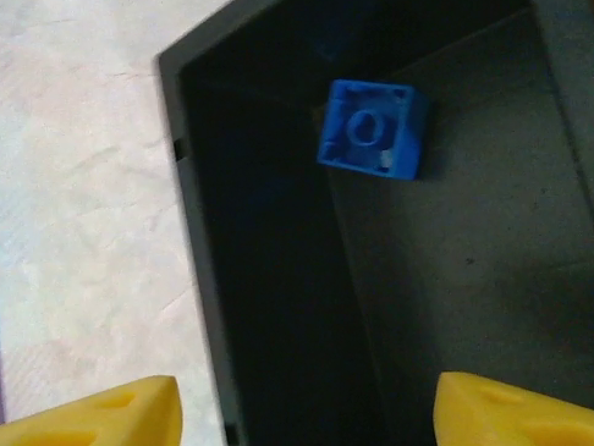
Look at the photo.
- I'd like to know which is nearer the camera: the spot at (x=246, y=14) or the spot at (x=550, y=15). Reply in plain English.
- I'd say the spot at (x=550, y=15).
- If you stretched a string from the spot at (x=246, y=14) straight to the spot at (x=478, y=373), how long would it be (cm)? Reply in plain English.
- Somewhere around 14.5cm.
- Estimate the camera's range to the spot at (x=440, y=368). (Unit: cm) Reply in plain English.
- It's 18.3cm away.
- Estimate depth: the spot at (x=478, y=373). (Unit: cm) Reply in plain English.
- Looks like 17.4cm.
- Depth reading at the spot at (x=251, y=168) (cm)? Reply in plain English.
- That's 16.9cm.
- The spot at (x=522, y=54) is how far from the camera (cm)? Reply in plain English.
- I'd estimate 16.0cm.
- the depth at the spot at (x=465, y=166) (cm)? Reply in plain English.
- It's roughly 17.4cm from the lens.
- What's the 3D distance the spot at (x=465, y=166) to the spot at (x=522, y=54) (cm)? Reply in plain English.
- Straight line: 4.2cm.
